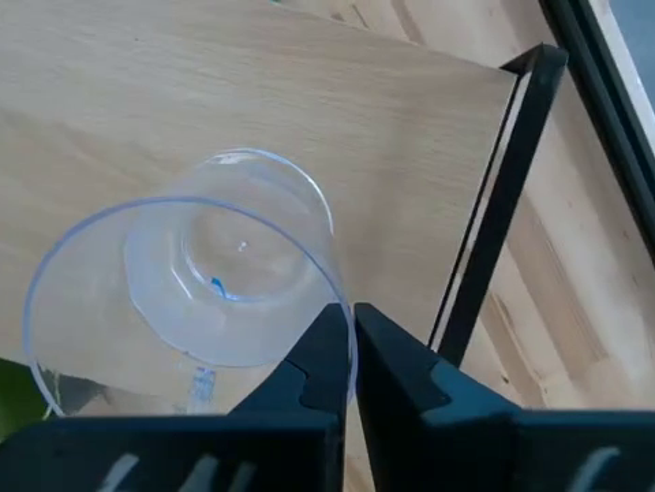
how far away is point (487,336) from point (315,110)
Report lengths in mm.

approx 255 mm

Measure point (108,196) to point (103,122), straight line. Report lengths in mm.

Roughly 33 mm in a straight line.

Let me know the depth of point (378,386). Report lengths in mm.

About 79 mm.

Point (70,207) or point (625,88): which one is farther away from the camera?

Probably point (625,88).

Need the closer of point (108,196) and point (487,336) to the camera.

Point (108,196) is in front.

